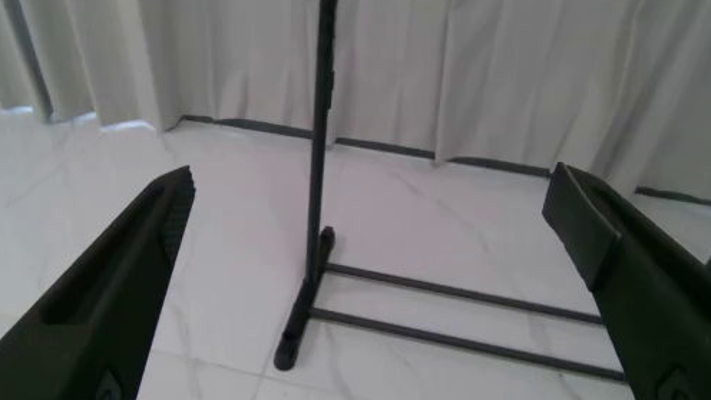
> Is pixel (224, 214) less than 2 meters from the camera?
yep
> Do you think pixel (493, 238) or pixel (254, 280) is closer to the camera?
pixel (254, 280)
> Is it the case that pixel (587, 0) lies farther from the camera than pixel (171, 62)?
nope
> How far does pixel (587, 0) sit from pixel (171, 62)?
1.26 meters
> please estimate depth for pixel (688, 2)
1.19 meters
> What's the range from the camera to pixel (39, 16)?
1.33 meters
